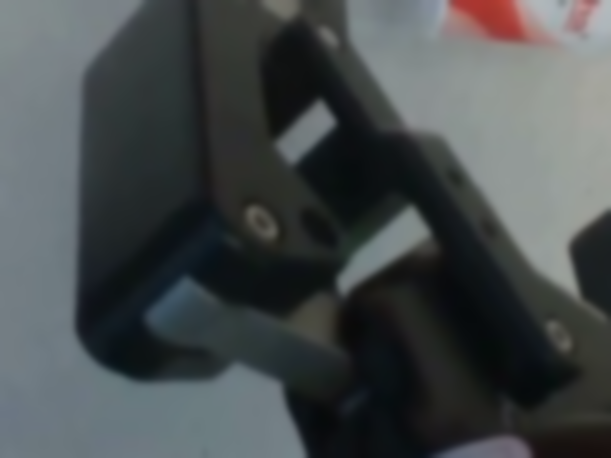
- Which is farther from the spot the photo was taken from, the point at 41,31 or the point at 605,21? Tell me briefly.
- the point at 41,31
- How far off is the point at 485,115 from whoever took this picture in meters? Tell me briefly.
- 0.419 meters.
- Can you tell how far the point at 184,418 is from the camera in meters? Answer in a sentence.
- The camera is 0.514 meters from the point at 184,418.
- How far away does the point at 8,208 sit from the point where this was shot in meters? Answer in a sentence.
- The depth is 0.450 meters.
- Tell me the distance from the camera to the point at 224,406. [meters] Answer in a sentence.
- That's 0.508 meters.
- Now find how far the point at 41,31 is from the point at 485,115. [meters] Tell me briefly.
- Straight line: 0.150 meters.
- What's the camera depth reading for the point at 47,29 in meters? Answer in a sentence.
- It's about 0.404 meters away.
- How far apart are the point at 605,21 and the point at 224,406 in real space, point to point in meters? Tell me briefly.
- Just about 0.248 meters.
